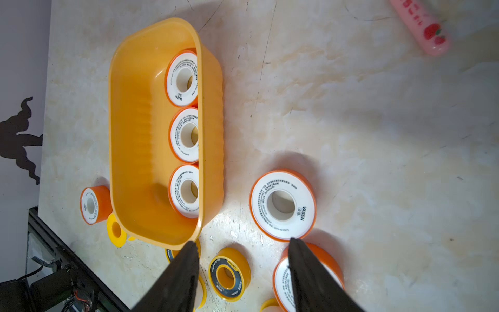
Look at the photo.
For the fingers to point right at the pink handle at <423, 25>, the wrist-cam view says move up.
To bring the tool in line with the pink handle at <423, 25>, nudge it right.
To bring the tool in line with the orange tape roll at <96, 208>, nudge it left.
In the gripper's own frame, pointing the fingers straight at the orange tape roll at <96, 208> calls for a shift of 29.5 centimetres left and 16.4 centimetres down.
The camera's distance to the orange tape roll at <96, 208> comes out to 34.7 centimetres.
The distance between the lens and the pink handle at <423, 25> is 14.6 centimetres.
